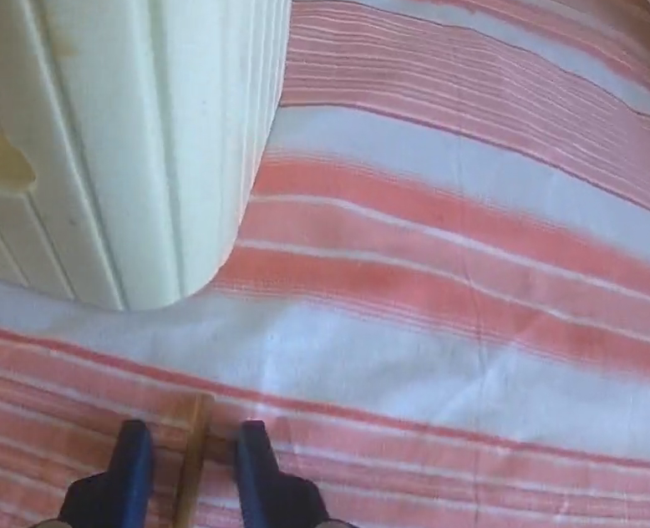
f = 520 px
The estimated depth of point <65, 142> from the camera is 7.6 cm.
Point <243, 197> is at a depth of 14.2 cm.
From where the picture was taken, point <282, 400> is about 12.7 cm away.
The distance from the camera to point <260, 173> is 16.2 cm.
